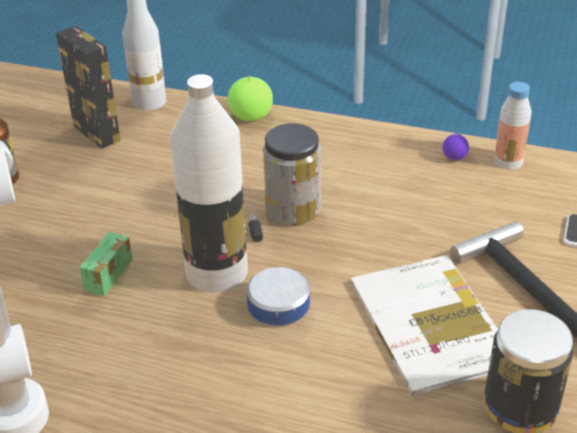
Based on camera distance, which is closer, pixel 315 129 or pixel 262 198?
pixel 262 198

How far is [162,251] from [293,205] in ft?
0.661

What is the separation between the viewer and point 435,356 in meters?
1.229

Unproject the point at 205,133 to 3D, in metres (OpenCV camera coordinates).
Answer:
(-0.102, -0.101, 1.190)

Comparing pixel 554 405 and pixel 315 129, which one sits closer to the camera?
pixel 554 405

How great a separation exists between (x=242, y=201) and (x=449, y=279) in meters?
0.307

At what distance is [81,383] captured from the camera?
47.95 inches

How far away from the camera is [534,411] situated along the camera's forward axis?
111.1 centimetres

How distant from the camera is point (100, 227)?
4.774ft

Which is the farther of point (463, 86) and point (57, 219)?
point (463, 86)

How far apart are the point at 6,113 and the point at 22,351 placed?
0.731m

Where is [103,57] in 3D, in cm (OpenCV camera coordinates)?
(-29.1, -25.0, 152.4)

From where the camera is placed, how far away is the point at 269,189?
142.3cm

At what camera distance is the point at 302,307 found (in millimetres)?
1282

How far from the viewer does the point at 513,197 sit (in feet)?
4.899

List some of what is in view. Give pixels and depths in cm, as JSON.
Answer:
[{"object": "jar", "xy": [292, 174], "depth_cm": 138.3}, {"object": "hammer", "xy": [515, 269], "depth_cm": 133.4}]

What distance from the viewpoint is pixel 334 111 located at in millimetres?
2984

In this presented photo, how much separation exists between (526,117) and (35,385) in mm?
824
